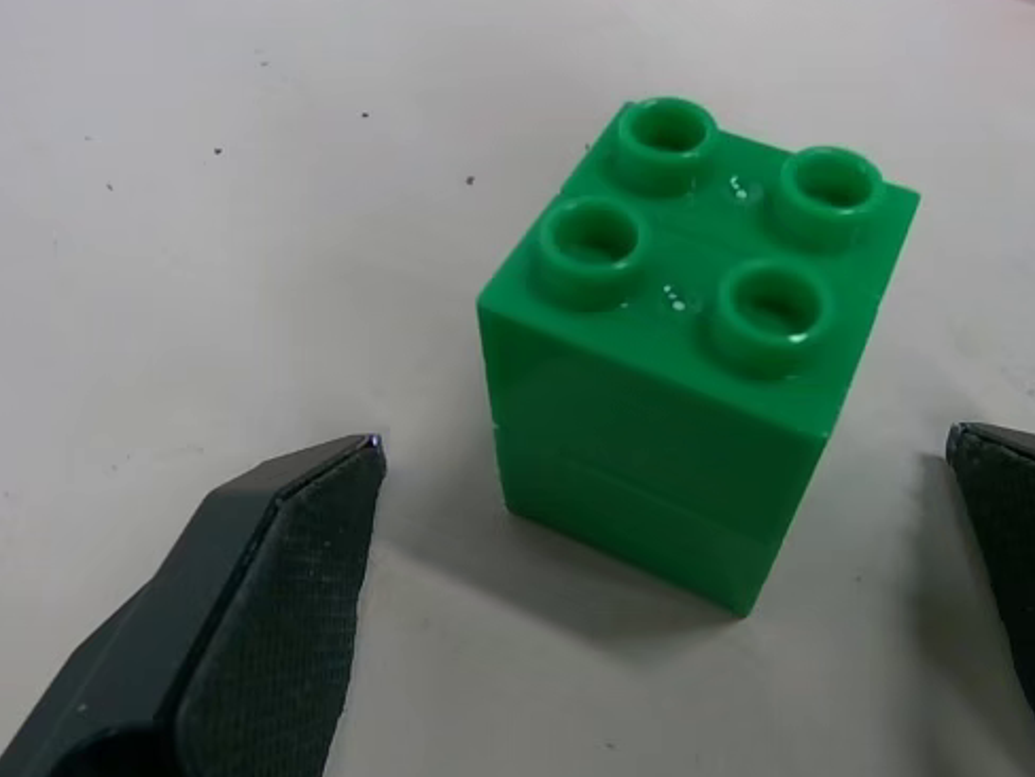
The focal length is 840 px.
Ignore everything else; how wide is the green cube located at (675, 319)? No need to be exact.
3 centimeters
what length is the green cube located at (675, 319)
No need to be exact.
5 centimeters
